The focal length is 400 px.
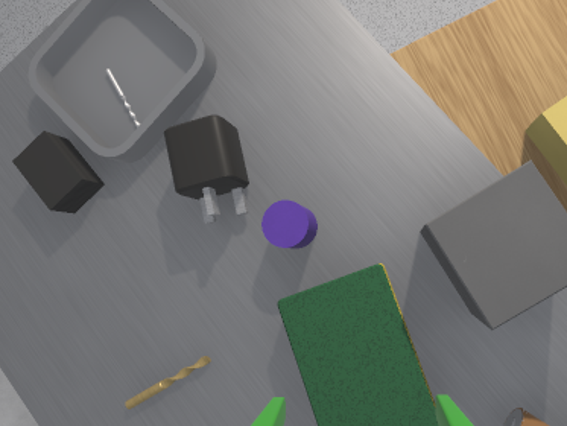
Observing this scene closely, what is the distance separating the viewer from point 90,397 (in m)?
0.29

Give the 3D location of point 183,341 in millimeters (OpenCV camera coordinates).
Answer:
(-62, 85, 272)

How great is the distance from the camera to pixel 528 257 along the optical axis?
0.536ft

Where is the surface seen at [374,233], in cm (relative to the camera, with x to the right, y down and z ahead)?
(5.9, 1.4, 24.2)

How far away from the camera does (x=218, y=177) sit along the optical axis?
0.24m

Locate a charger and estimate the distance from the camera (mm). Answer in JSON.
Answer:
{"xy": [207, 163], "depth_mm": 244}

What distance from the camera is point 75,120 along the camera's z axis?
0.29 metres

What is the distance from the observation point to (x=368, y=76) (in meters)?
0.25

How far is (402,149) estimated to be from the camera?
0.24 m

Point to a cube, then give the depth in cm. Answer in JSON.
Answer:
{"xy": [509, 247], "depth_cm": 16.6}

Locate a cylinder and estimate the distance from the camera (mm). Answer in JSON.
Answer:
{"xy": [289, 224], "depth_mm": 233}

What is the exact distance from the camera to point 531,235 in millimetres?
164

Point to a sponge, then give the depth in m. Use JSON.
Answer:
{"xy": [359, 368], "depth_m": 0.210}

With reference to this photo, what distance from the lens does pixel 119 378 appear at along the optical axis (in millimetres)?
282
